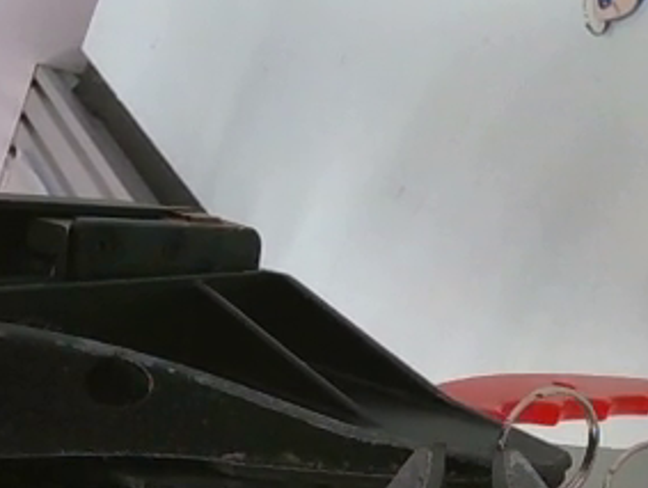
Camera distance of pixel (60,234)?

Pixel (60,234) sits about 17.0 cm away.

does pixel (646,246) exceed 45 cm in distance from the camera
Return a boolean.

False

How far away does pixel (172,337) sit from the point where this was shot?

17.8 cm from the camera.

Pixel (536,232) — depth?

About 36.0 cm.

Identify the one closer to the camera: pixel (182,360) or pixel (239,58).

Pixel (182,360), by the look of it.

